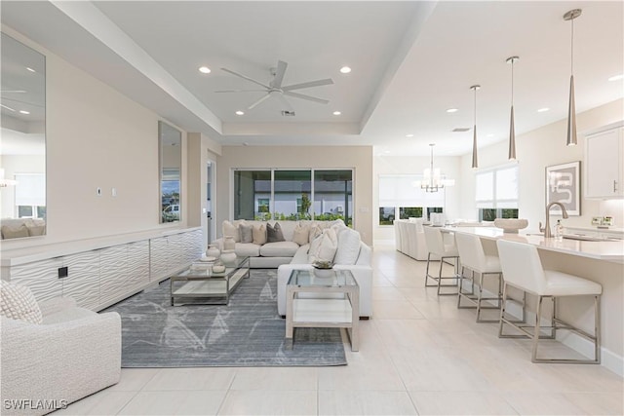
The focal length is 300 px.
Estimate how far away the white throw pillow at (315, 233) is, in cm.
585.7
